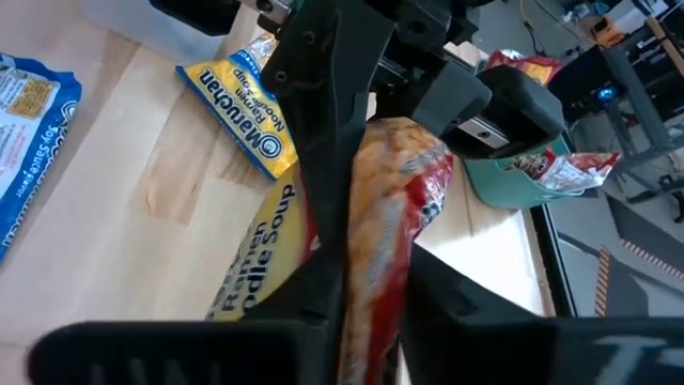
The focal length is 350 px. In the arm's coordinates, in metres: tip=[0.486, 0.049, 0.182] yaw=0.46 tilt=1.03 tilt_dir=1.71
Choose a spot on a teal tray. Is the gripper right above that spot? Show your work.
Teal tray: at (507, 190)
Where the gripper would land: (374, 249)
Offset right in the image ≈ 0.290 m
Offset up in the image ≈ 0.196 m
Image right, in the arm's axes = (cos(yaw), sin(yaw)) = (cos(0.46), sin(0.46)) = (0.896, 0.444)
Image up, in the arm's axes = (-sin(yaw), cos(yaw)) = (-0.444, 0.896)
Move = offset right × image right + offset up × image up = 0.290 × (0.896, 0.444) + 0.196 × (-0.444, 0.896) = (0.173, 0.304) m
New position = tip + move = (0.486, 0.049) + (0.173, 0.304) = (0.659, 0.353) m
Length of the move = √(0.173² + 0.304²) = 0.350 m
Lined up (within 0.02 m)? 0.350 ≥ 0.02, so no
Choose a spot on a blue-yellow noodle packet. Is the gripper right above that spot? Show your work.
Blue-yellow noodle packet: at (224, 81)
Where the gripper would land: (374, 249)
Offset right in the image ≈ -0.053 m
Offset up in the image ≈ 0.196 m
Image right, in the arm's axes = (cos(yaw), sin(yaw)) = (cos(0.46), sin(0.46)) = (0.896, 0.444)
Image up, in the arm's axes = (-sin(yaw), cos(yaw)) = (-0.444, 0.896)
Move = offset right × image right + offset up × image up = -0.053 × (0.896, 0.444) + 0.196 × (-0.444, 0.896) = (-0.135, 0.152) m
New position = tip + move = (0.486, 0.049) + (-0.135, 0.152) = (0.351, 0.201) m
Length of the move = √((-0.135)² + 0.152²) = 0.203 m
Lined up (within 0.02 m)? 0.203 ≥ 0.02, so no
